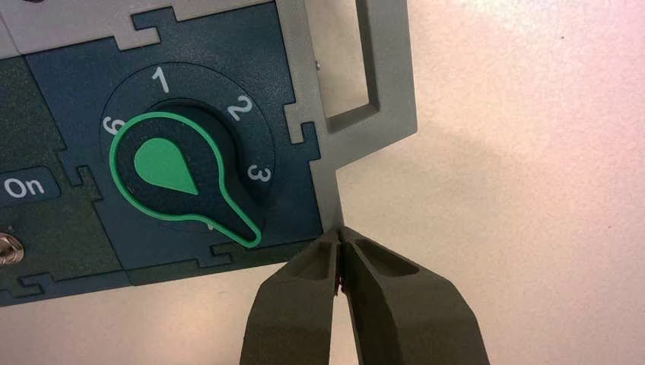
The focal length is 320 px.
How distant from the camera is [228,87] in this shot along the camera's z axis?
0.410 ft

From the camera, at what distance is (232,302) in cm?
26.8

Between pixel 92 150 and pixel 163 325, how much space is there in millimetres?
201

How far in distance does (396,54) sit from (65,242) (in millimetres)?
171

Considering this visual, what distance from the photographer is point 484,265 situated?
25.4cm

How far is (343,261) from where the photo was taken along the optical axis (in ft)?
0.409

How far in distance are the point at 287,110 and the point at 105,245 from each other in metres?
0.109

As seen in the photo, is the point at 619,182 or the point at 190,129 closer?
the point at 190,129

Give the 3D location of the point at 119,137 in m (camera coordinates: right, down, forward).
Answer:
(-0.071, -0.017, 0.115)

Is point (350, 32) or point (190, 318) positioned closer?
point (350, 32)

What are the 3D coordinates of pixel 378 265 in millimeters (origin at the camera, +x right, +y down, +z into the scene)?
(18, 25, 97)

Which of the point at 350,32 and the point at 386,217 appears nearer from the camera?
the point at 350,32

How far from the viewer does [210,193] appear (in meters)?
0.126

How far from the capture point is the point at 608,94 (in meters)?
0.207

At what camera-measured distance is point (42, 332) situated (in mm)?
282

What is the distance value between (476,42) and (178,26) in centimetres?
17.1

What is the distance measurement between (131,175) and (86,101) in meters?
0.038

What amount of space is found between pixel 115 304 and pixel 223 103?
0.778 ft

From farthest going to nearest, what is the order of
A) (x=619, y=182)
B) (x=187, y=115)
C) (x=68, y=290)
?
(x=619, y=182) > (x=68, y=290) > (x=187, y=115)

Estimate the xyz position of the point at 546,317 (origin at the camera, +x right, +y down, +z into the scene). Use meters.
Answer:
(0.195, 0.114, 0.272)

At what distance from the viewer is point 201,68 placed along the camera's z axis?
0.123m

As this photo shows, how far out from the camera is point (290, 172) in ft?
0.446

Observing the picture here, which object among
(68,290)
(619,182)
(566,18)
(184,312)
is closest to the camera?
(68,290)
